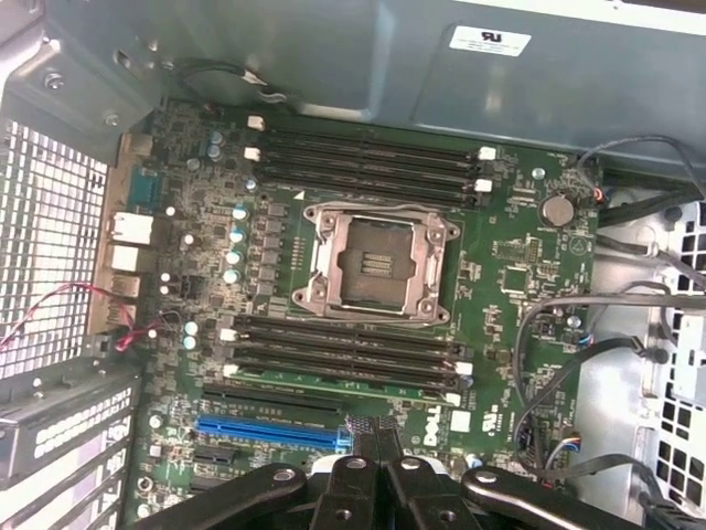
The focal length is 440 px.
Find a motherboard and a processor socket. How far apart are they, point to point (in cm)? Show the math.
Motherboard: pixel (334, 271), depth ≈ 28.1 cm
Processor socket: pixel (378, 254), depth ≈ 28.8 cm
Gap across the image ≈ 3.1 cm
Depth gap = 28.8 - 28.1 = 0.7 cm
Distance = √(gap across the image² + depth gap²) = √(3.1² + 0.7²) = 3.2 cm
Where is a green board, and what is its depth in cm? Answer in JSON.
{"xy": [509, 262], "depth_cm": 29.1}
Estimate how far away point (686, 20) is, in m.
0.145
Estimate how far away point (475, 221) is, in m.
0.292
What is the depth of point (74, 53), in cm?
17.6
